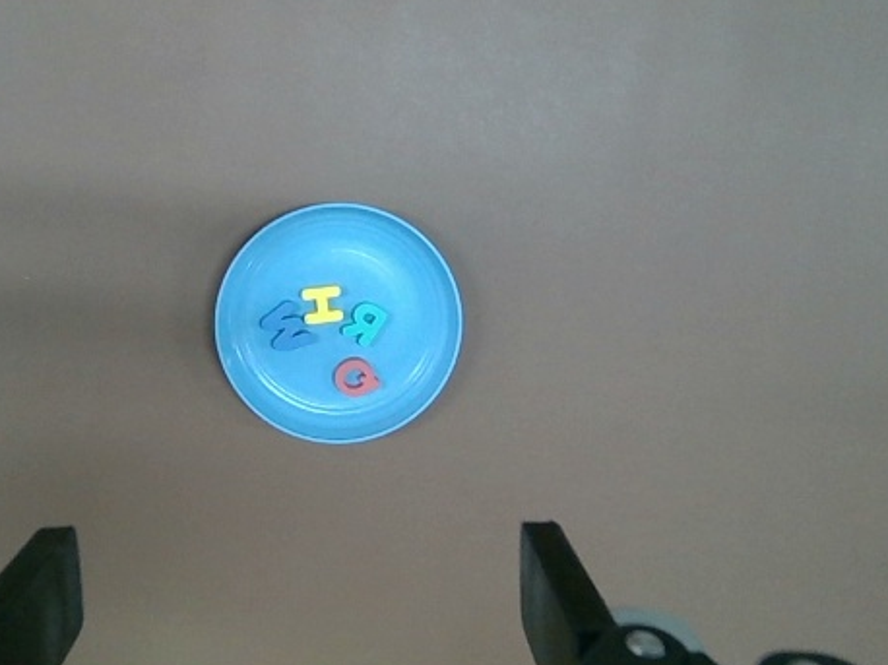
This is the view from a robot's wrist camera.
The Euclidean distance from the gripper fingertips to the blue plate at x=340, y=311 is 0.447 m.
